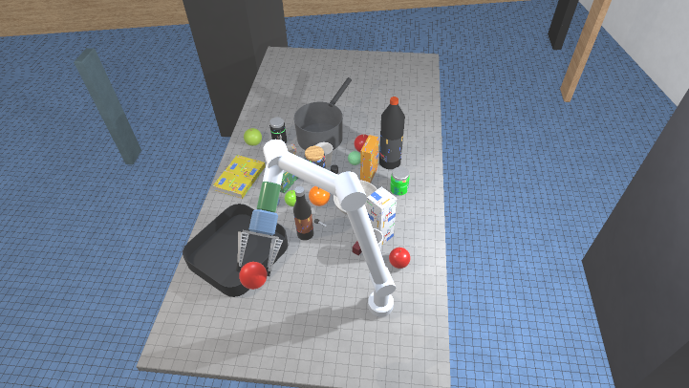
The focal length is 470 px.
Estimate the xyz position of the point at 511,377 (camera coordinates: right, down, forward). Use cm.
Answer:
(69.1, 76.1, 195.0)

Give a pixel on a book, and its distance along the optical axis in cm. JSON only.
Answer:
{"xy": [239, 176], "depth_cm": 184.9}

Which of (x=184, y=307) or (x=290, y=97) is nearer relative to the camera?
(x=184, y=307)

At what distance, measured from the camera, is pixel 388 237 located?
164.3cm

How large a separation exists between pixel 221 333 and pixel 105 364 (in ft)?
3.05

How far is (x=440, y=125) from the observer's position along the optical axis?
6.775ft

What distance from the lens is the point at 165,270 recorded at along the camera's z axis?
7.674 ft

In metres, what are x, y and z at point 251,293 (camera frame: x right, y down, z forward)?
(-0.299, 0.322, 1.524)

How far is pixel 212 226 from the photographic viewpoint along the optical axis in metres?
1.66

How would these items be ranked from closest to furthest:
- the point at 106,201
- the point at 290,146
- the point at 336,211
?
the point at 336,211, the point at 290,146, the point at 106,201

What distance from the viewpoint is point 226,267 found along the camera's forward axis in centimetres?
159.2

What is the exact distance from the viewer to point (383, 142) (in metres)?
1.80

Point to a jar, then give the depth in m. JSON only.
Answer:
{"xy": [278, 129], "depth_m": 1.925}

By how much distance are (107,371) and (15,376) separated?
385 millimetres

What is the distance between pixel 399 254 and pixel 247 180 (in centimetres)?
67.8

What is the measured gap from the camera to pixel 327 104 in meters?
2.01

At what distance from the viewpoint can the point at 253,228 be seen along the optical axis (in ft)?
3.75

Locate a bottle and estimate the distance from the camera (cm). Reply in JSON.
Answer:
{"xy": [303, 215], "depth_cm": 156.2}

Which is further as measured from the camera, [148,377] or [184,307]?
[148,377]

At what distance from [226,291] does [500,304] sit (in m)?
1.30
